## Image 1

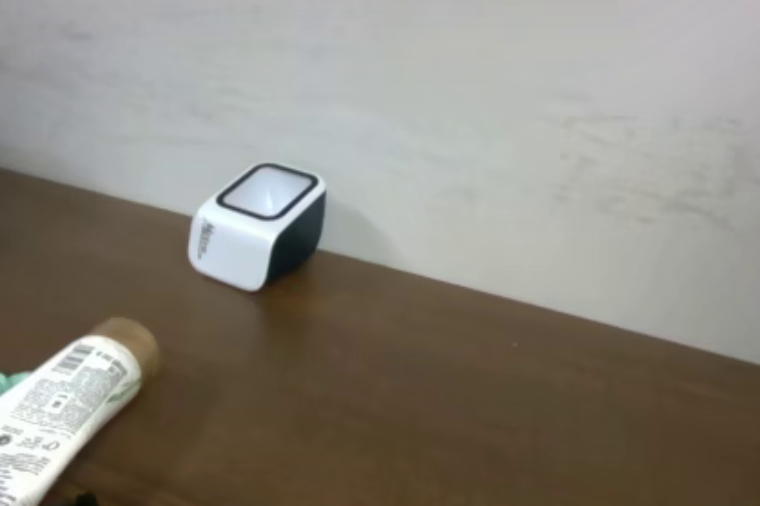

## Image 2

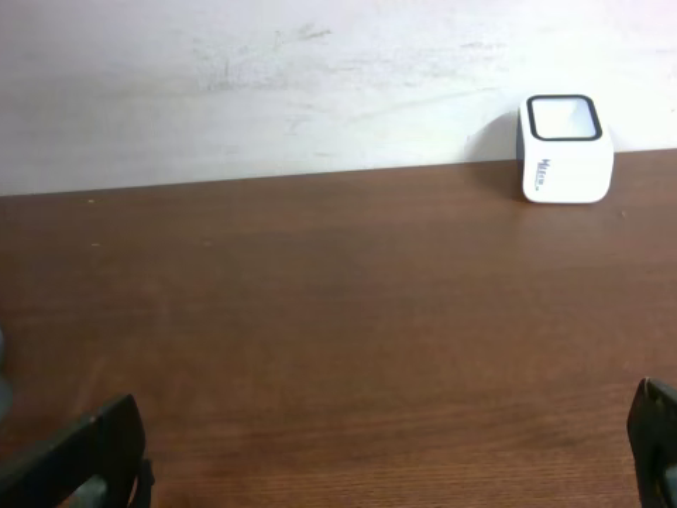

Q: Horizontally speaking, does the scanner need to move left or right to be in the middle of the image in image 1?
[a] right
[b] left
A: [a]
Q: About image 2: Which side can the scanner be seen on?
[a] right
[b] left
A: [a]
